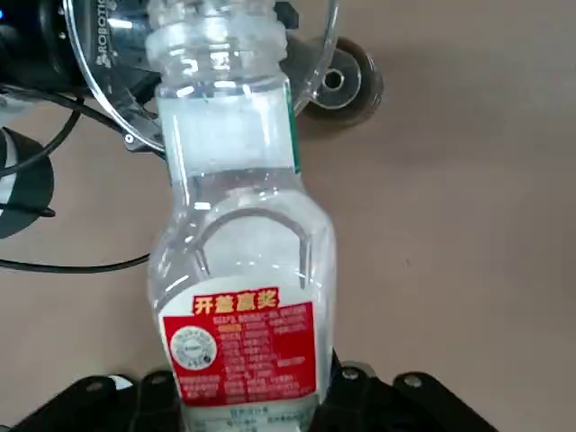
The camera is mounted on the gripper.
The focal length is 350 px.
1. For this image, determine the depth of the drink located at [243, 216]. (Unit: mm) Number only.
96
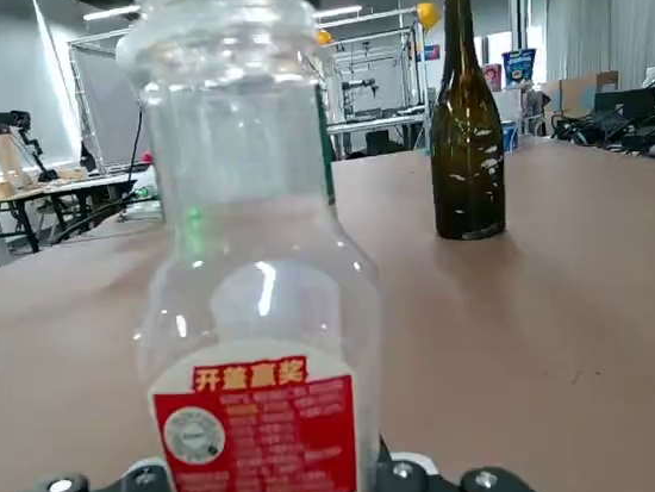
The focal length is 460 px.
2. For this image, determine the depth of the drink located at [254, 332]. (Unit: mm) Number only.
88
